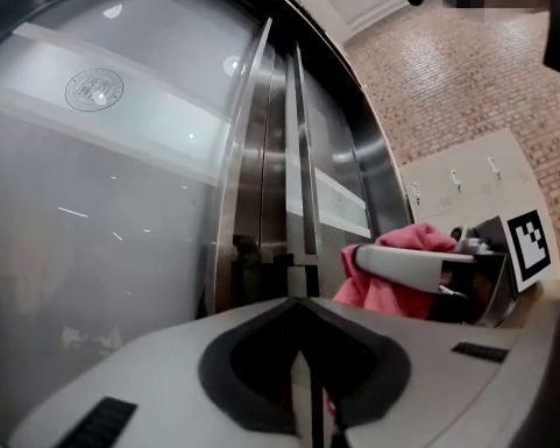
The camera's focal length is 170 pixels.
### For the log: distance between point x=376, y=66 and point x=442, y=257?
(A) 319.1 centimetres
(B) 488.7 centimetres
(A) 319.1 centimetres

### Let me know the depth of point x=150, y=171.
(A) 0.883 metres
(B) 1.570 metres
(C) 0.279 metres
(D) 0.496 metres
(C) 0.279 metres

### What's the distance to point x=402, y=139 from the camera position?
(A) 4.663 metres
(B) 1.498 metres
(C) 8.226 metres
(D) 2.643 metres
(B) 1.498 metres

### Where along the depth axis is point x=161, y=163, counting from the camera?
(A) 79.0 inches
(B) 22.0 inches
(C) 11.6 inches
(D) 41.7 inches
(C) 11.6 inches

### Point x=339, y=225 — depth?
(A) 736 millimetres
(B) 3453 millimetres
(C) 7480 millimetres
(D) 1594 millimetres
(A) 736 millimetres

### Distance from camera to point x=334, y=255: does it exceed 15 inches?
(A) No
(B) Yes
(B) Yes

